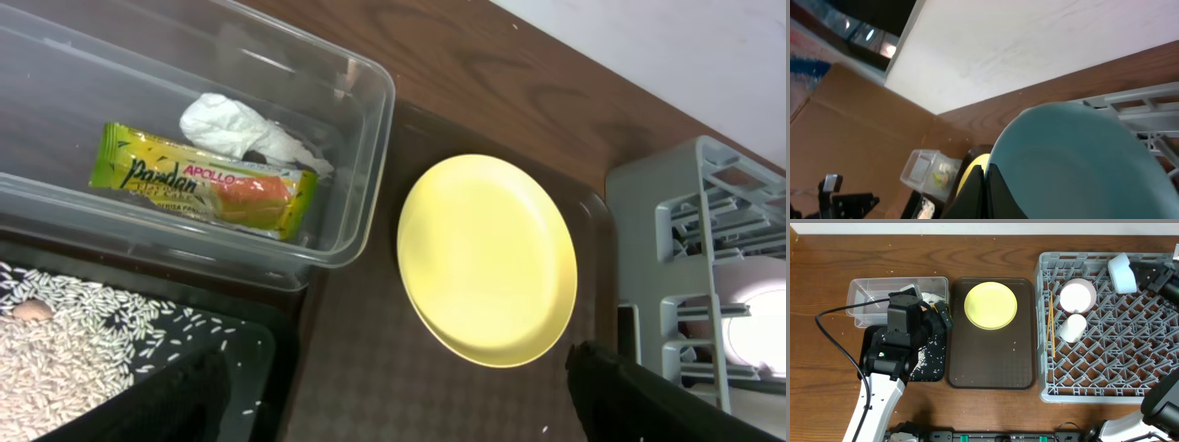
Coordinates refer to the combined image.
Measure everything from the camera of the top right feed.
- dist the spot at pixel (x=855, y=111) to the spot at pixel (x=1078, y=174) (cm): 118
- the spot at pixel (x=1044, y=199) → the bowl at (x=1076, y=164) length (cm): 3
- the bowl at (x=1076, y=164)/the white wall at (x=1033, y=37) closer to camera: bowl
